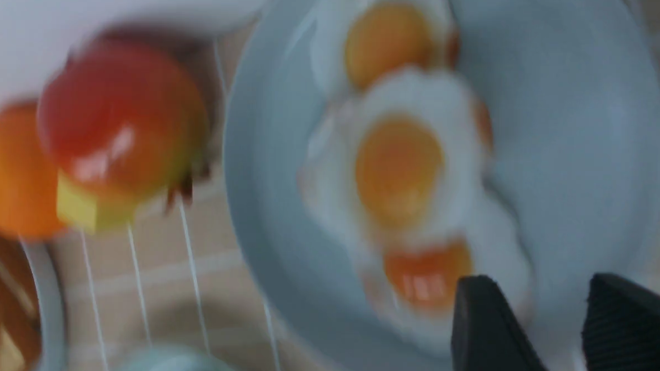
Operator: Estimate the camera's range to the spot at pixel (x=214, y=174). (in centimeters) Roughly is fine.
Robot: 29 cm
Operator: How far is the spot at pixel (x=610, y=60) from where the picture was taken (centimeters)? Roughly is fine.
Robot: 18 cm
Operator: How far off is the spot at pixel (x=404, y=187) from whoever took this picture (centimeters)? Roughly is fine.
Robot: 20 cm
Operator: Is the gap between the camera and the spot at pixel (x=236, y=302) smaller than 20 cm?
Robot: no
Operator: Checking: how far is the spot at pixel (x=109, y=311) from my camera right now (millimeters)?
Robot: 346 mm
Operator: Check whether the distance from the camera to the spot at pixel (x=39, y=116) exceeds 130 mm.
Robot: yes
